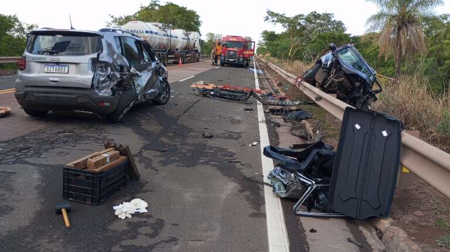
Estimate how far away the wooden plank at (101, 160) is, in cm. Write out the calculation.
Endpoints: (86, 165), (119, 153)
Physical span ≈ 37.5 cm
Span in pixels = sqrt((119 - 86)^2 + (165 - 153)^2) = 35 px
Focal length ≈ 390 px
Depth = focal length * physical span / span in pixels = 390 * 37.5 / 35 = 417.9 cm
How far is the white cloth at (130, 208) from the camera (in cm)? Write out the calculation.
Endpoints: (114, 213), (147, 203)
Physical span ≈ 35.9 cm
Span in pixels = sqrt((147 - 114)^2 + (213 - 203)^2) = 34 px
Depth = focal length * physical span / span in pixels = 390 * 35.9 / 34 = 411.8 cm
